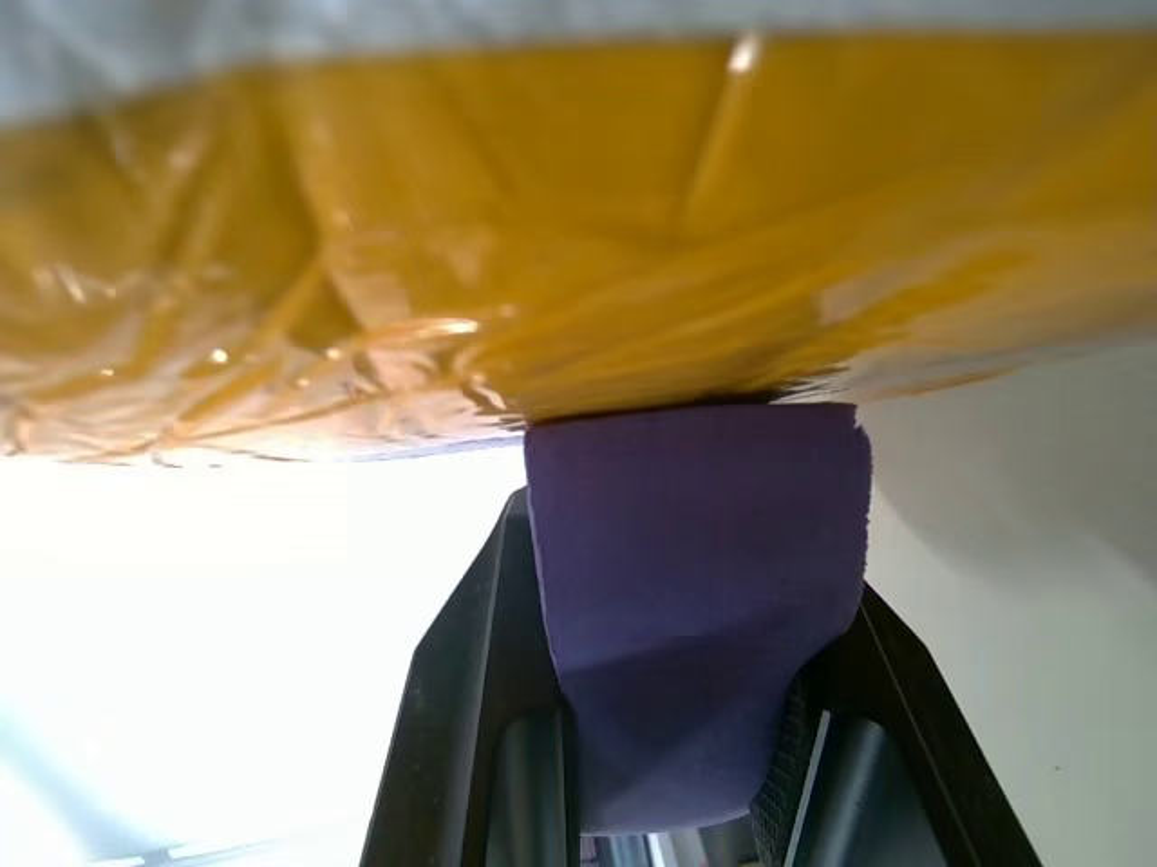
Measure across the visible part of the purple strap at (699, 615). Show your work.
Actual size ≈ 2.8 cm
Opposite edges: (546, 632), (858, 598)
Size in the image = √((858 - 546)² + (632 - 598)²) = 314 px
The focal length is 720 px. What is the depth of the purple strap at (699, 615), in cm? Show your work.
Depth = focal length × actual size / size in the image = 720 × 2.8 / 314 = 6.4 cm
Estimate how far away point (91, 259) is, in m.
0.034
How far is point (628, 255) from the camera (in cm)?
3.7
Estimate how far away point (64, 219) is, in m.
0.031
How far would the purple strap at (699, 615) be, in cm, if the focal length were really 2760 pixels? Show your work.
Depth = focal length × actual size / size in the image = 2760 × 2.8 / 314 = 24.6 cm
